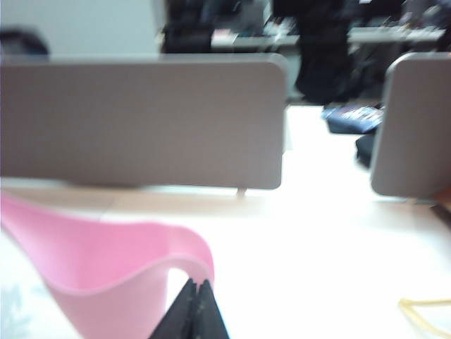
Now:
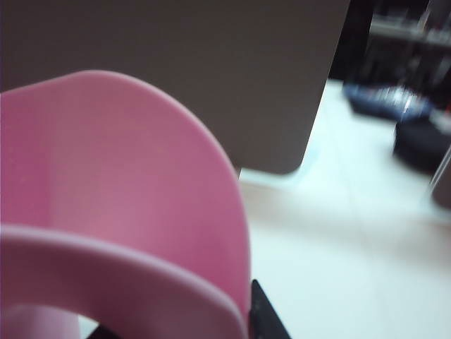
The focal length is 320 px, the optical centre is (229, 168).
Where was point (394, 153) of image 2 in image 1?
[357, 159]
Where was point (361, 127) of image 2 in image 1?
[335, 140]
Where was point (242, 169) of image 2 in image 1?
[245, 189]
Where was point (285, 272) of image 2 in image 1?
[275, 247]
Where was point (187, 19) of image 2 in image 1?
[197, 110]
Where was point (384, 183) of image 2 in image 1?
[345, 183]
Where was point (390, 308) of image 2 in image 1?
[337, 259]
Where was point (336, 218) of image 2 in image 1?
[309, 211]
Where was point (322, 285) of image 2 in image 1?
[297, 251]
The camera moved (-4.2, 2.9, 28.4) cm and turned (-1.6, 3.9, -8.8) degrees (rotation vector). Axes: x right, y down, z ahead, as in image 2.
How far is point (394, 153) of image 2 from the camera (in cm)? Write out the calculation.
Same point in image 1: (357, 159)
Lens distortion: small
Without the rotation = (357, 159) rotated by (1.6, -3.9, 8.8) degrees = (333, 168)
Disparity in x = 333 - 394 = -61 px
Pixels from centre = 333 - 229 = 104 px
Depth = (focal length * move right - pixels from centre * move ahead) / disparity = (320 * (-4.2) - 104 * 28.4) / (-61) = (-1344 - 2953.6) / (-61) = -4297.6 / (-61) = 70.5 cm
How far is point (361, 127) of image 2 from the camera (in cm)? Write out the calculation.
Same point in image 1: (335, 140)
Lens distortion: small
Without the rotation = (335, 140) rotated by (1.6, -3.9, 8.8) degrees = (315, 146)
Disparity in x = 315 - 361 = -46 px
Pixels from centre = 315 - 229 = 86 px
Depth = (focal length * move right - pixels from centre * move ahead) / disparity = (320 * (-4.2) - 86 * 28.4) / (-46) = (-1344 - 2442.4) / (-46) = -3786.4 / (-46) = 82.3 cm
